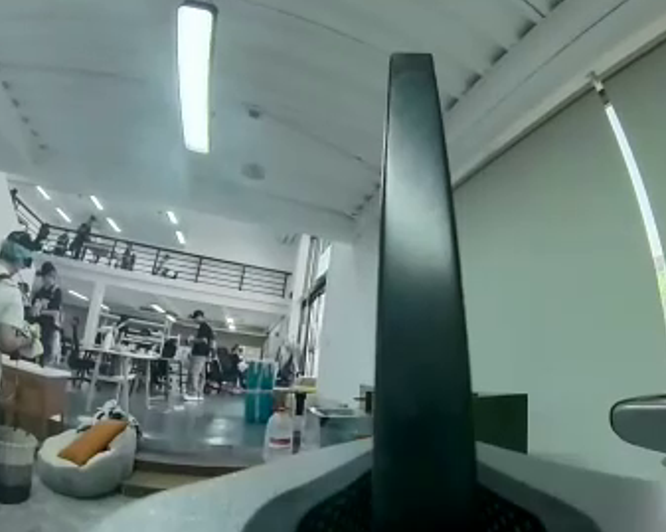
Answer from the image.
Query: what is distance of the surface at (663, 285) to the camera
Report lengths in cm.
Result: 67.3 centimetres.
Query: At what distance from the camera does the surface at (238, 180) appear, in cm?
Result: 316.0 centimetres.
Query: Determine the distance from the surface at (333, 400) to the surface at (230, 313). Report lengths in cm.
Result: 393.7 centimetres.
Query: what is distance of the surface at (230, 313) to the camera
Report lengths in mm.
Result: 6523 millimetres.
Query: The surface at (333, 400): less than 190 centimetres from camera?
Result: No.
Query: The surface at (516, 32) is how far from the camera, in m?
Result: 1.244 metres.
